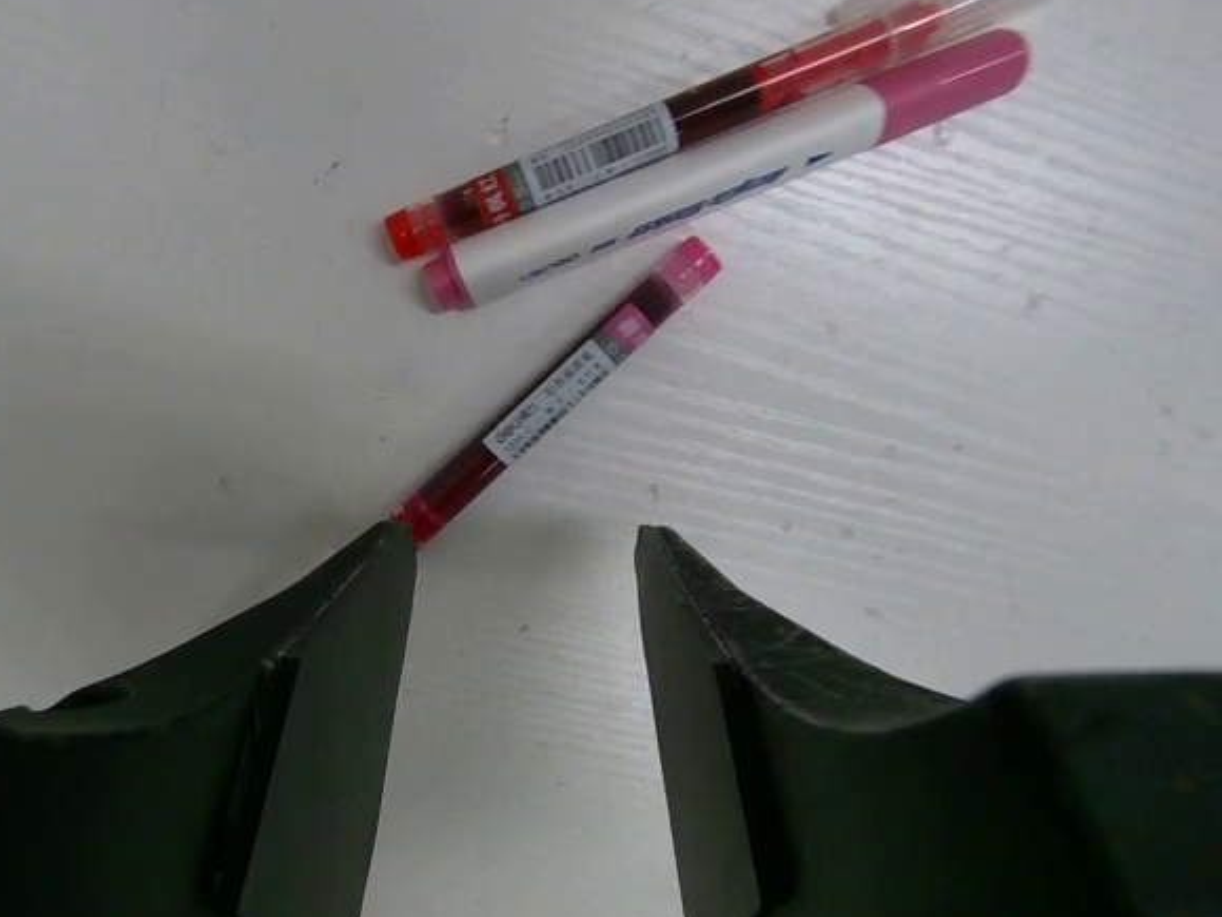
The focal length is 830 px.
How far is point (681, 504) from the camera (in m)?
0.174
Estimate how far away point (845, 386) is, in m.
0.171
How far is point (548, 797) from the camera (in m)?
0.185
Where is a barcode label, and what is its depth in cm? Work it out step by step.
Position in the image: (639, 138)
Edges: (526, 185), (672, 125)
Apparent size = sqrt((672 - 526)^2 + (185 - 125)^2) = 158 px
Physical size ≈ 3.0 cm
Depth = focal length * physical size / apparent size = 830 * 3.0 / 158 = 15.8 cm
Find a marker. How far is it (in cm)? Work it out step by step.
Position in the image: (869, 112)
Edges: (428, 289), (1027, 50)
Apparent size = sqrt((1027 - 428)^2 + (289 - 50)^2) = 645 px
Physical size ≈ 12.2 cm
Depth = focal length * physical size / apparent size = 830 * 12.2 / 645 = 15.7 cm
